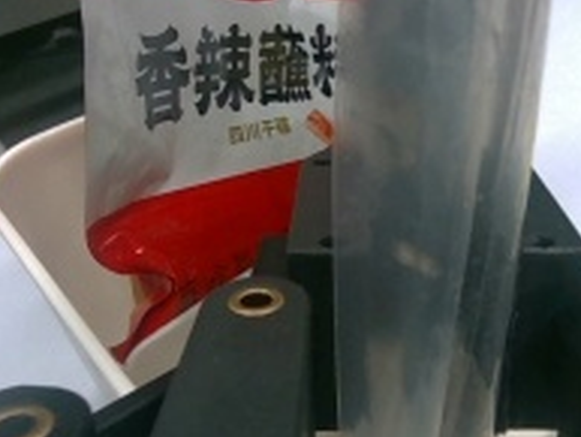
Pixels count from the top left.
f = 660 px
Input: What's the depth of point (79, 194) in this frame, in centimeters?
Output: Roughly 22 centimeters.
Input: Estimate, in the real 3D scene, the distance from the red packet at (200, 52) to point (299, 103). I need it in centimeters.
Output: Roughly 5 centimeters.
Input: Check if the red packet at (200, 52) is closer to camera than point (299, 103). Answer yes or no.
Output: Yes.
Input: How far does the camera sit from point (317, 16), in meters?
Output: Roughly 0.24 meters.
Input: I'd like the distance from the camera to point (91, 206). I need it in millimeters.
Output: Roughly 169 millimeters.
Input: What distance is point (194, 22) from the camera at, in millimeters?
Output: Roughly 191 millimeters.
